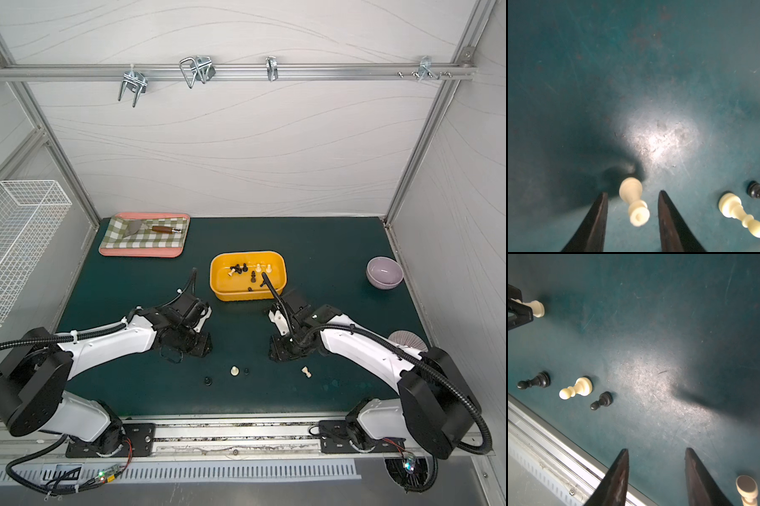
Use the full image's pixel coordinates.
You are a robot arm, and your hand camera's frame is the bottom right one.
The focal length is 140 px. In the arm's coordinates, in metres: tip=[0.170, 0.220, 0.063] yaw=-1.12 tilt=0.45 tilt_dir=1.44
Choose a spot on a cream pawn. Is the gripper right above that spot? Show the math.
Cream pawn: pixel (577, 388)
Where the gripper would land: (673, 418)
Error right in the picture ≈ -0.109 m
Error up in the picture ≈ 0.022 m
Picture right, in the arm's axes = (cos(yaw), sin(yaw)) = (cos(-1.12), sin(-1.12)) = (0.436, -0.900)
Picture up, in the arm's axes = (-sin(yaw), cos(yaw)) = (0.900, 0.436)
Move = error right × picture right + error up × picture up = -0.109 × (0.436, -0.900) + 0.022 × (0.900, 0.436) = (-0.028, 0.108) m
Goal = tip + move = (0.170, 0.220) + (-0.028, 0.108) = (0.142, 0.328) m
Distance to move = √((-0.028)² + 0.108²) = 0.112 m
Lined up (within 0.02 m)? 0.112 ≥ 0.02, so no
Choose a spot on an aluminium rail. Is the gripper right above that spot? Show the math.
Aluminium rail: pixel (546, 428)
Where the gripper would land: (673, 418)
Error right in the picture ≈ -0.211 m
Error up in the picture ≈ -0.060 m
Picture right, in the arm's axes = (cos(yaw), sin(yaw)) = (cos(-1.12), sin(-1.12)) = (0.436, -0.900)
Picture up, in the arm's axes = (-sin(yaw), cos(yaw)) = (0.900, 0.436)
Move = error right × picture right + error up × picture up = -0.211 × (0.436, -0.900) + (-0.060) × (0.900, 0.436) = (-0.146, 0.164) m
Goal = tip + move = (0.170, 0.220) + (-0.146, 0.164) = (0.024, 0.384) m
Distance to move = √((-0.146)² + 0.164²) = 0.220 m
Lined up (within 0.02 m)? 0.220 ≥ 0.02, so no
